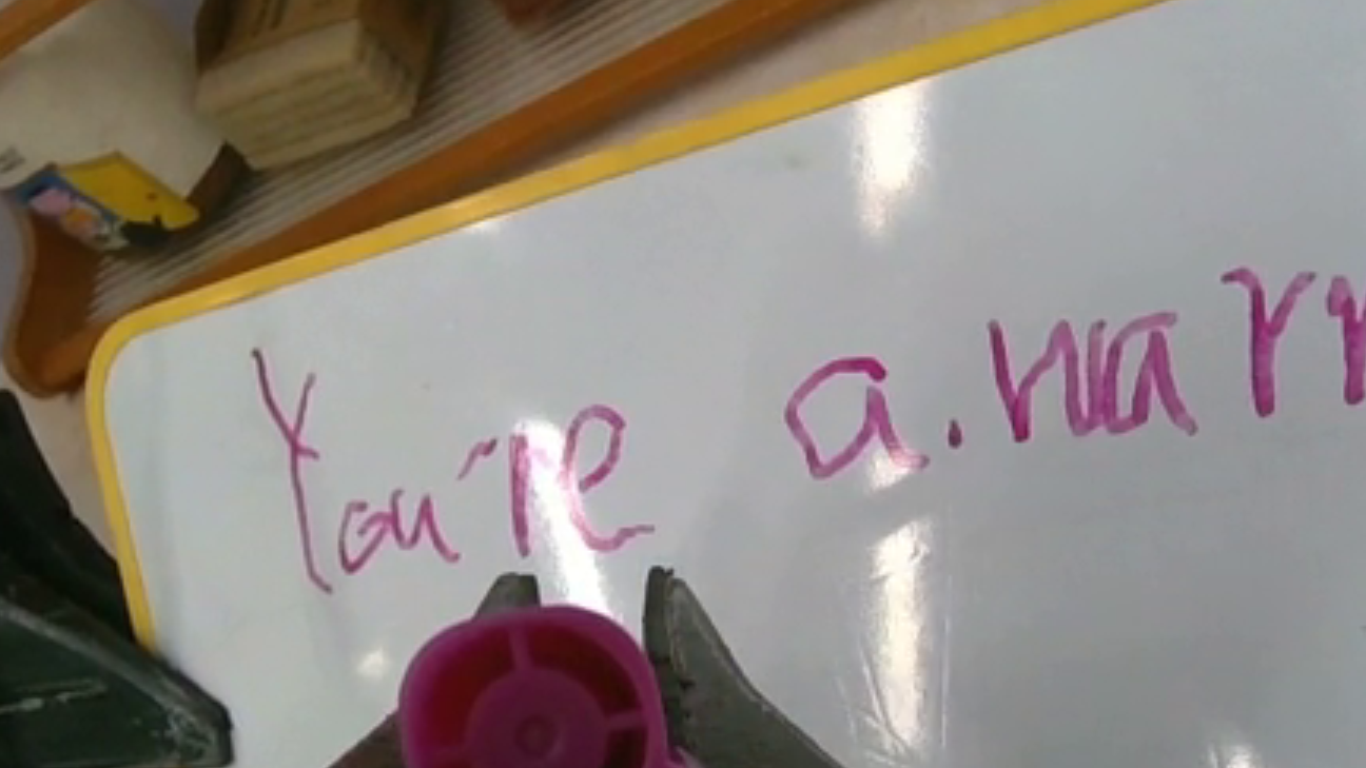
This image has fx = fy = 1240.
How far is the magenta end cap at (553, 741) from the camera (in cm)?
7.6
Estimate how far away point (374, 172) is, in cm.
58.6
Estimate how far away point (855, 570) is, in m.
0.22
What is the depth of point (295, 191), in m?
0.62
